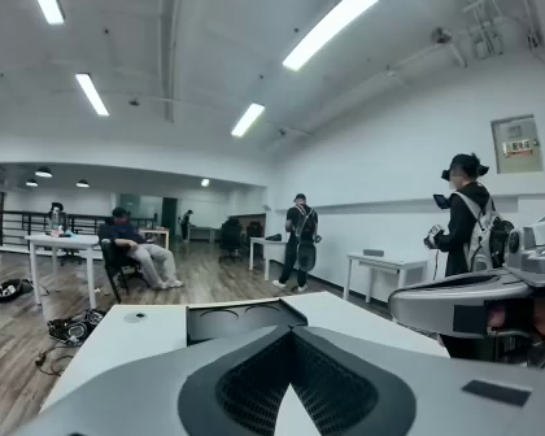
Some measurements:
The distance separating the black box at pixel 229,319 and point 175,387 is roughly 0.36 m.
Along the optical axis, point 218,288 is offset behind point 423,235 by 0.93 m.
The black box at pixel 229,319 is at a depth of 0.37 m.
